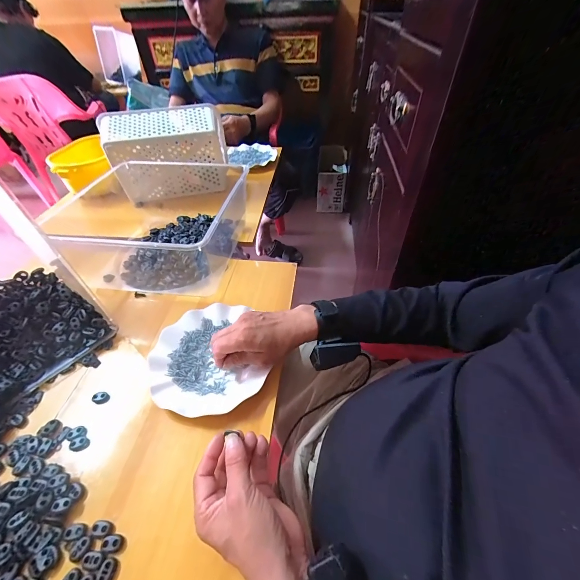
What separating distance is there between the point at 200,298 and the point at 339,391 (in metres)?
0.296

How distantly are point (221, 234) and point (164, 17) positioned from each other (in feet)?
3.919

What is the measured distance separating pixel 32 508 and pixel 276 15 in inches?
66.30

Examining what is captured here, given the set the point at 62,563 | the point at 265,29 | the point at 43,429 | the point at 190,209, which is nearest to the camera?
the point at 62,563

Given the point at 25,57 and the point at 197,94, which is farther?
the point at 25,57

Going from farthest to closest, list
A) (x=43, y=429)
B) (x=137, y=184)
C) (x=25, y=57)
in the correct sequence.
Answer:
(x=25, y=57)
(x=137, y=184)
(x=43, y=429)

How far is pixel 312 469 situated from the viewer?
374 millimetres

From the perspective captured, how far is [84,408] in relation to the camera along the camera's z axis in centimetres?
39.7

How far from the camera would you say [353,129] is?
53.91 inches

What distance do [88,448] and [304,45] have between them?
5.307ft

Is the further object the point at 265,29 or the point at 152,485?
the point at 265,29

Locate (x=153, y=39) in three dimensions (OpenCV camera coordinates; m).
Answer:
(-0.627, -1.151, 1.297)

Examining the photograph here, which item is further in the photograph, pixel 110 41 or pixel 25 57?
pixel 110 41

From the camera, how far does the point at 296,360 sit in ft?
1.583

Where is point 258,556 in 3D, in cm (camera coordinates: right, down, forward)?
(-2.6, 22.1, 23.4)

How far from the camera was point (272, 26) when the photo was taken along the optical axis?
1216 mm

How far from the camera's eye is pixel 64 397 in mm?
414

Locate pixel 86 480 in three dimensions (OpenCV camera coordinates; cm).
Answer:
(-24.2, 22.7, 33.6)

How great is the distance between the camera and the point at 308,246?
152.3 centimetres

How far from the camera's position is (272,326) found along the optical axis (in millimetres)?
383

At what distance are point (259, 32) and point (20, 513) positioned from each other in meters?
1.646

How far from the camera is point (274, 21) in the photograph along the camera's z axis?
121.0 centimetres

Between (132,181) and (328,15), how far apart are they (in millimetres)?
1094
